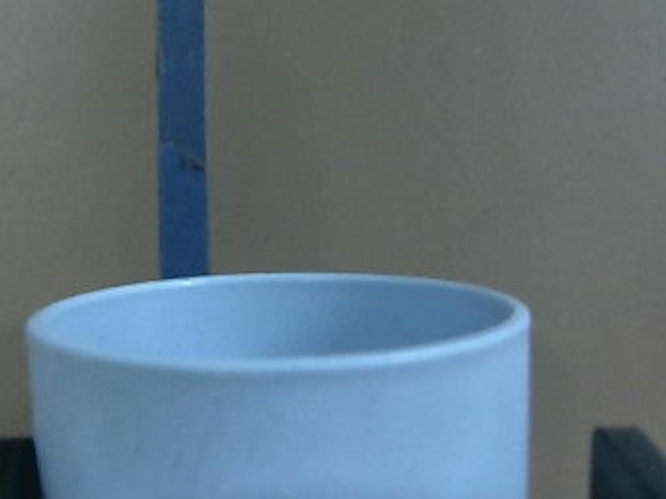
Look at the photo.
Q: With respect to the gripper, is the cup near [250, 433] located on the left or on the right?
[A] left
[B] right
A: [A] left
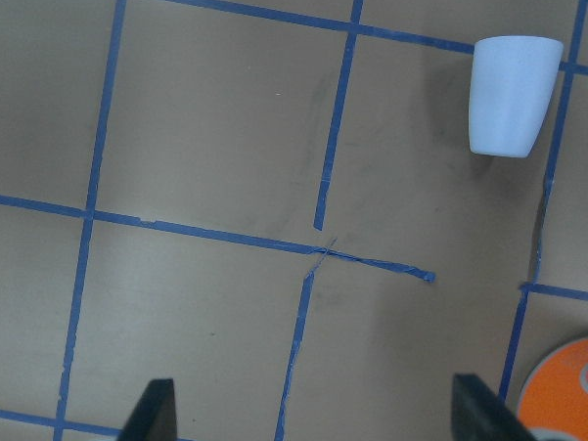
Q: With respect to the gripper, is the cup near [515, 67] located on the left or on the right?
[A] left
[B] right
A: [B] right
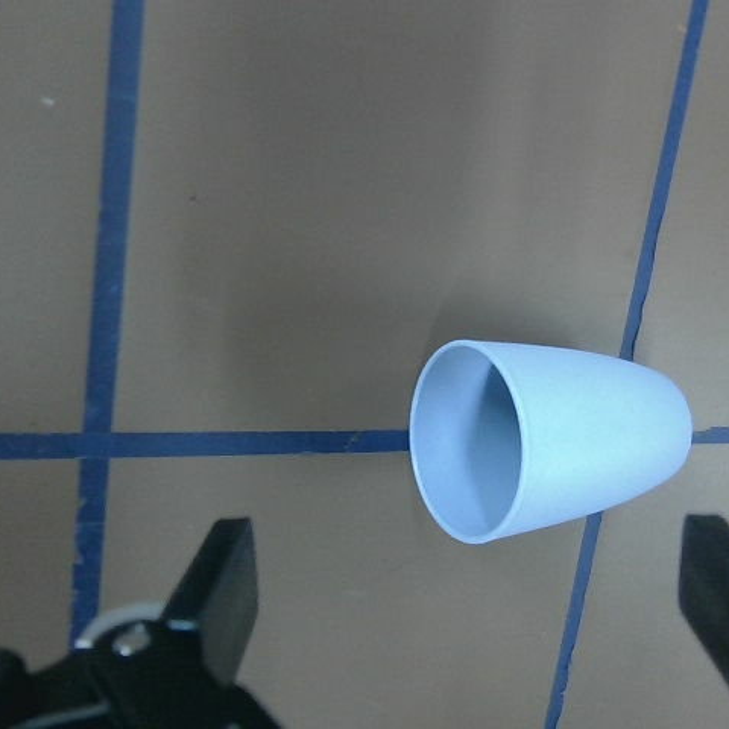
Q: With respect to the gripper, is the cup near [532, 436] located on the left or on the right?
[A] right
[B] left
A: [A] right
